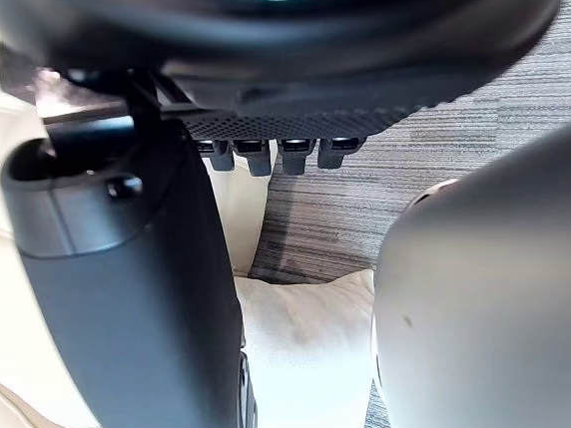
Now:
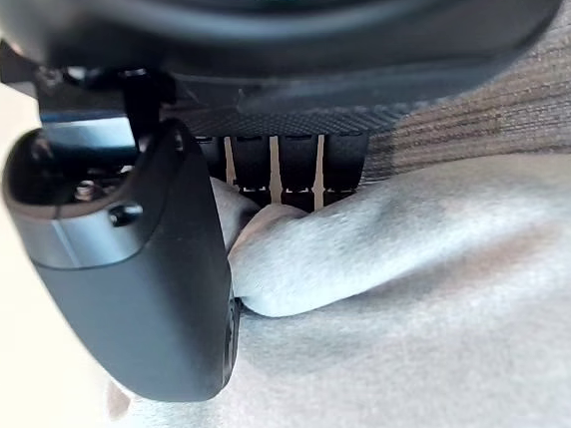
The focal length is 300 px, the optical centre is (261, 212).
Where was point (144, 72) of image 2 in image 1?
on the gripper
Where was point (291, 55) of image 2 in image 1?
on the gripper
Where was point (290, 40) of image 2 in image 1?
on the gripper
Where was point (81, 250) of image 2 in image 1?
on the gripper
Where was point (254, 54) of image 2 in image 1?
on the gripper
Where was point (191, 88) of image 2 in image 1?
on the gripper
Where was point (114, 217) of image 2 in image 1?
on the gripper
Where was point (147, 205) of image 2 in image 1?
on the gripper
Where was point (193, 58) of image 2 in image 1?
on the gripper
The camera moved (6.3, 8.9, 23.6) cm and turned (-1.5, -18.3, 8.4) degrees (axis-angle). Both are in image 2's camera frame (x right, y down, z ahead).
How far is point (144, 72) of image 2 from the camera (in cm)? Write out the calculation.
Same point in image 1: it moves with the camera, so can't triangulate
Estimated depth ≈ 5.1 cm
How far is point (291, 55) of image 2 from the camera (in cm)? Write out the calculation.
Same point in image 1: it moves with the camera, so can't triangulate
Estimated depth ≈ 4.6 cm
